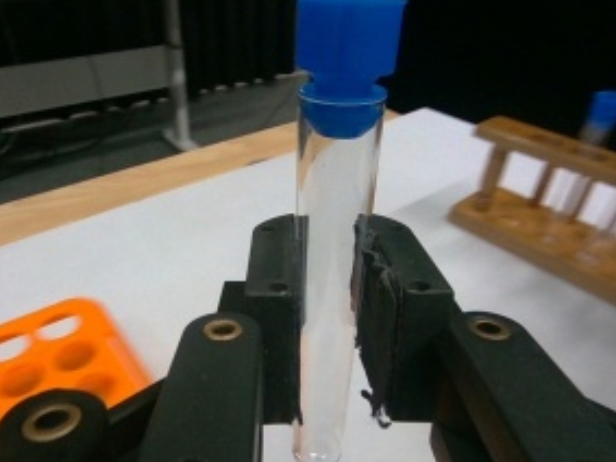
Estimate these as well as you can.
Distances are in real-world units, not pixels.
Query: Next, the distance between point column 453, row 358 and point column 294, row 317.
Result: 1.0 in
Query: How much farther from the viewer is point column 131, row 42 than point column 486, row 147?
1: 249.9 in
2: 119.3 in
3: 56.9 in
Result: 3: 56.9 in
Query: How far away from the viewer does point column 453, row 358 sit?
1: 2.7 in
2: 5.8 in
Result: 1: 2.7 in
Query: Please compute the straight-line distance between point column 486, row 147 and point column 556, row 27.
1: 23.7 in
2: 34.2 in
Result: 1: 23.7 in
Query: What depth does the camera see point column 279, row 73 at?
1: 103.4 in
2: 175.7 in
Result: 1: 103.4 in
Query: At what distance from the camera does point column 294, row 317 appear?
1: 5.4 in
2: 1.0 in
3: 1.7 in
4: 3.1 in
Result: 4: 3.1 in
